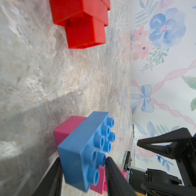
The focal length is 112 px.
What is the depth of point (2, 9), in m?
0.063
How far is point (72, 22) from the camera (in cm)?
10.6
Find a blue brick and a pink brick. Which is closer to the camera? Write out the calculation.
Blue brick: pixel (83, 148), depth ≈ 7.2 cm
Pink brick: pixel (68, 128), depth ≈ 9.8 cm
Compare the depths: 7.2 < 9.8
Answer: blue brick
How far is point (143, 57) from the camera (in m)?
0.540
